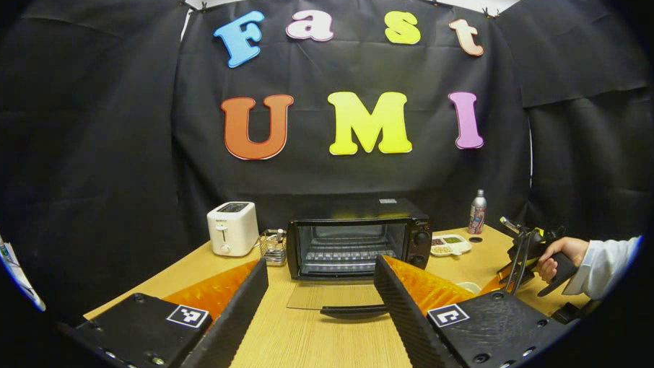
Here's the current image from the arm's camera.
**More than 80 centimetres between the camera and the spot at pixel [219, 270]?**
no

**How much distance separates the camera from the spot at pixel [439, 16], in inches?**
Somewhere near 29.6 inches.

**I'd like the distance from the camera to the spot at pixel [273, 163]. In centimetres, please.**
About 86.8 centimetres.

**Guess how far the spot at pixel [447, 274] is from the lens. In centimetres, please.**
The spot at pixel [447, 274] sits about 48.8 centimetres away.

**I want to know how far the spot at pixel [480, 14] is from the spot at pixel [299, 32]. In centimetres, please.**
My estimate is 104.0 centimetres.

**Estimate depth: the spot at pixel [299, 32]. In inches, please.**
I'd estimate 32.1 inches.

